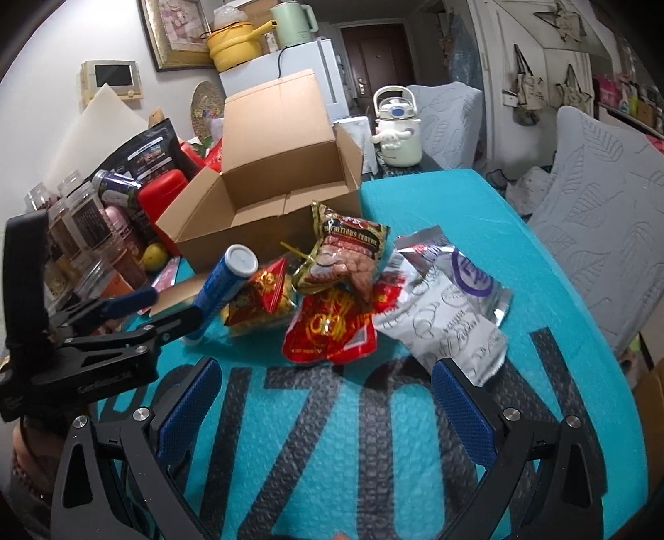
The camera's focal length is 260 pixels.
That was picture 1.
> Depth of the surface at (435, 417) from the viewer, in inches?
6.2
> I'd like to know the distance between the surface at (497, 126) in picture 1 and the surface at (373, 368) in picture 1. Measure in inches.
80.5
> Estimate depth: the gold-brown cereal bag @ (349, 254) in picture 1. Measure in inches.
8.3
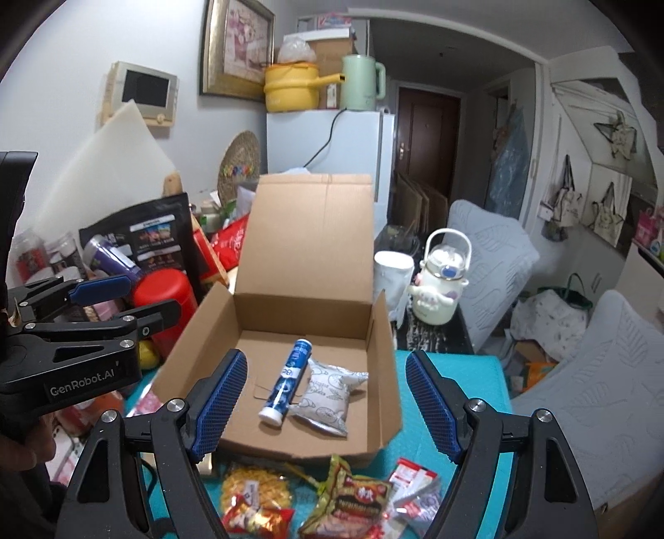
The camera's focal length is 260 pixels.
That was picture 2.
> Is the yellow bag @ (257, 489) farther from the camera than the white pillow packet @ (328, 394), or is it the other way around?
white pillow packet
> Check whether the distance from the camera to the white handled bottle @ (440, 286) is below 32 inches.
Yes
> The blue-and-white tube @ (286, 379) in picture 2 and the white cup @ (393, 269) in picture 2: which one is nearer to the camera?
blue-and-white tube
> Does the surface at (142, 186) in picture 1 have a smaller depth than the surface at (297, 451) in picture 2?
No
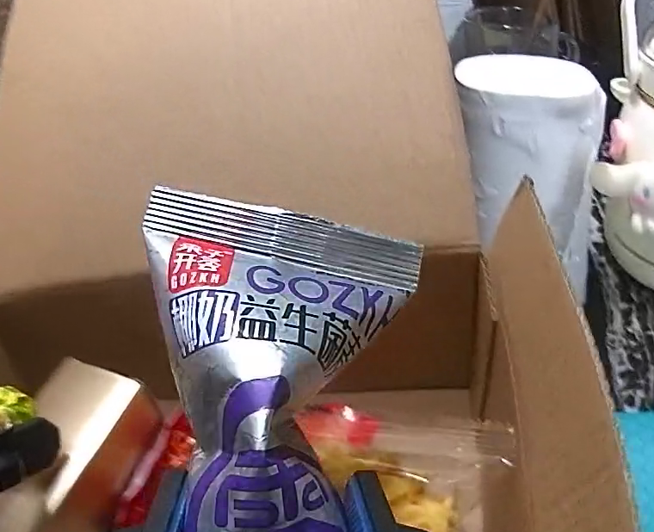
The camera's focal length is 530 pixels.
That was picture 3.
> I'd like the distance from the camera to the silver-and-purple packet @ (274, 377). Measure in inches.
3.7
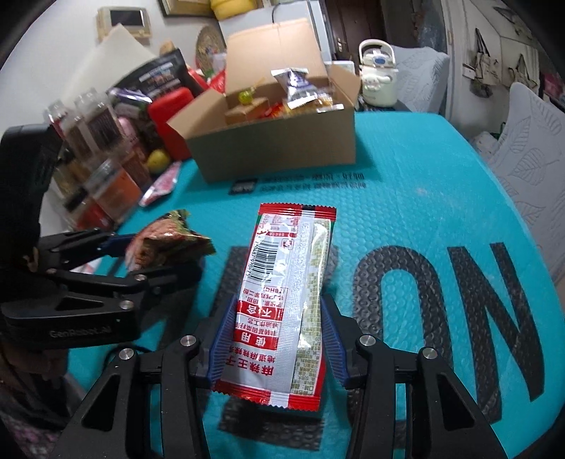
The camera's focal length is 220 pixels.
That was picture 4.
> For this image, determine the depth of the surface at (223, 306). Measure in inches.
4.1
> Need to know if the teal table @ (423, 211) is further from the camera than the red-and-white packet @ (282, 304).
Yes
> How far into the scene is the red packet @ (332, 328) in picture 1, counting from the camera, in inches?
8.2
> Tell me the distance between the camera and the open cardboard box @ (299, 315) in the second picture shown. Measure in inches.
16.8
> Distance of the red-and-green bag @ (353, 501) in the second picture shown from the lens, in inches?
6.7
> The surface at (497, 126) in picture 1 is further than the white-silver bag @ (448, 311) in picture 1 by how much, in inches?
44.8
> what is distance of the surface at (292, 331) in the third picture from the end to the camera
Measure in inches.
17.7
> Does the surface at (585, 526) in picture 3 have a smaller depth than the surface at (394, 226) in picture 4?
Yes
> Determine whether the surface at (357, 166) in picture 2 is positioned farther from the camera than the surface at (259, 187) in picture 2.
Yes
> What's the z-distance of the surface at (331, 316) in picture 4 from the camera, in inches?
3.7
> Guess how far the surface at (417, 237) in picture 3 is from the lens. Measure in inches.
7.5
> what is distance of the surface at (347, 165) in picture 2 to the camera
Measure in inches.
36.1
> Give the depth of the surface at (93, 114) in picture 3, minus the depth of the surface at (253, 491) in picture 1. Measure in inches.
3.3
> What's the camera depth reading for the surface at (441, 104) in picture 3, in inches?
7.7
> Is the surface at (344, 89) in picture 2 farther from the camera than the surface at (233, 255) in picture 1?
Yes
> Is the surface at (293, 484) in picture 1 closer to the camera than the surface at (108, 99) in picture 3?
Yes
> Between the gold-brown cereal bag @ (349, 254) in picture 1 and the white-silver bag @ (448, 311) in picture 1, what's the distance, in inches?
3.7
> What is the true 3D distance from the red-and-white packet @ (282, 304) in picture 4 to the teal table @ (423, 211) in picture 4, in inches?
7.6
